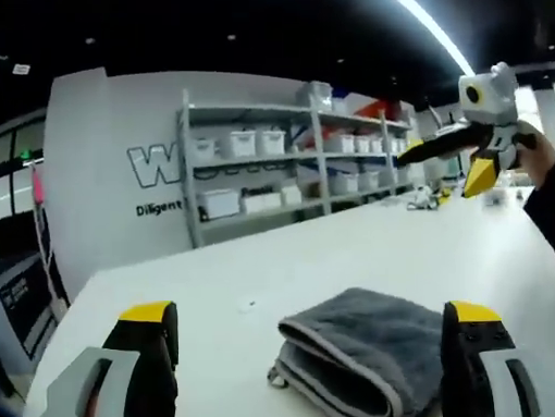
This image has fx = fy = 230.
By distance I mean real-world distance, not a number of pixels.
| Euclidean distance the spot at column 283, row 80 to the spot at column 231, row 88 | 2.9 feet |
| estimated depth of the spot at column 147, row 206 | 7.4 feet |
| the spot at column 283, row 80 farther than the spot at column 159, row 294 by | 8.6 feet |
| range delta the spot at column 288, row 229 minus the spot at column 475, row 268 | 2.5 feet |
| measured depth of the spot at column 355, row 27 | 6.8 feet |
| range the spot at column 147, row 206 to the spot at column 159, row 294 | 6.9 feet |
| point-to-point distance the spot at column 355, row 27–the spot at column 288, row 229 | 8.6 feet |
